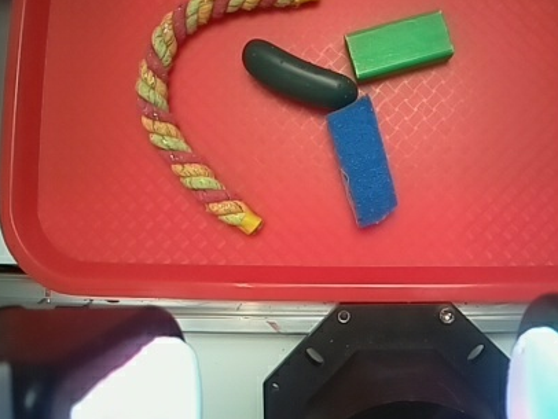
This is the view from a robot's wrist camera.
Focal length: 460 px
Query: Quick check: the green block wider than 7 centimeters?
Result: no
Query: Quick check: the sponge wider than 1 centimeter?
Result: yes
Query: Quick check: the pickle wider than 4.2 centimeters?
Result: no
Query: length the pickle please
Report lengths in centimetres.
Result: 7 centimeters
Query: How much length does the sponge have? Report lengths in centimetres.
Result: 7 centimeters
